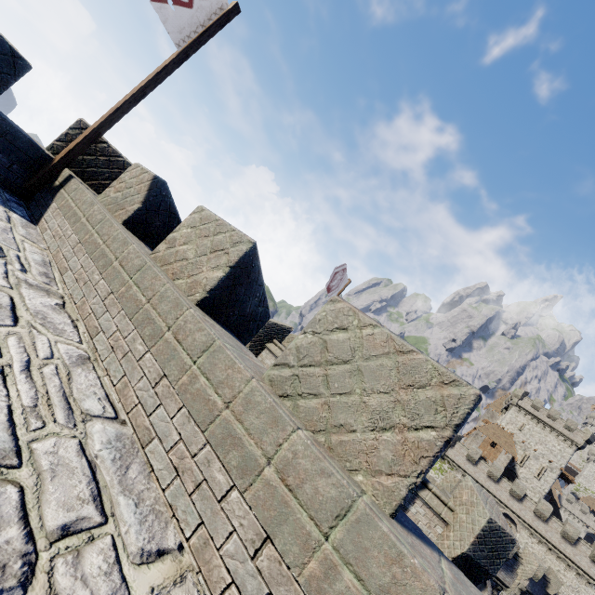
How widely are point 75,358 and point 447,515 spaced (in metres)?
10.9

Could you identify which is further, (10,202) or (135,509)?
(10,202)

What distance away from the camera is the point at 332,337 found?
2.50 meters

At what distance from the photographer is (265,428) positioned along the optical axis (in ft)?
6.75

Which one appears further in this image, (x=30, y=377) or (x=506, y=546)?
(x=506, y=546)

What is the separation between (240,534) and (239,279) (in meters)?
2.38

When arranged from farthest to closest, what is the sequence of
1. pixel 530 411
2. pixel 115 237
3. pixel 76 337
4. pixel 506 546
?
pixel 530 411, pixel 506 546, pixel 115 237, pixel 76 337

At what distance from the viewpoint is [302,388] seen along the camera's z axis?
2385 mm

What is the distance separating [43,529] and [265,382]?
1.50 meters

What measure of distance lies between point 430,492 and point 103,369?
1052 centimetres

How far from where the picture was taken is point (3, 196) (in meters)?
5.13

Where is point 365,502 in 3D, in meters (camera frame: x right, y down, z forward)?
(0.39, 1.17, 1.70)

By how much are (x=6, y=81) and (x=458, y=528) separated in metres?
14.6

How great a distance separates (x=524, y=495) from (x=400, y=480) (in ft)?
178

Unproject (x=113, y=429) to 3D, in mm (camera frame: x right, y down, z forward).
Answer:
(-1434, 1035, 2324)

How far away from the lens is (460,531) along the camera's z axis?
852 centimetres

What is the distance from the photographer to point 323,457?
1.86 meters

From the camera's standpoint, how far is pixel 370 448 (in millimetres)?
2020

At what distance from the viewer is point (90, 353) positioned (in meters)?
3.00

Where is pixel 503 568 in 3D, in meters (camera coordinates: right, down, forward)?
(17.45, 22.96, 25.20)

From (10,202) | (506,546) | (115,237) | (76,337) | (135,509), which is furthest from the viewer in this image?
(506,546)

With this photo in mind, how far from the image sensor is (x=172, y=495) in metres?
2.08

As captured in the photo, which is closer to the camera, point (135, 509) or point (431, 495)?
point (135, 509)
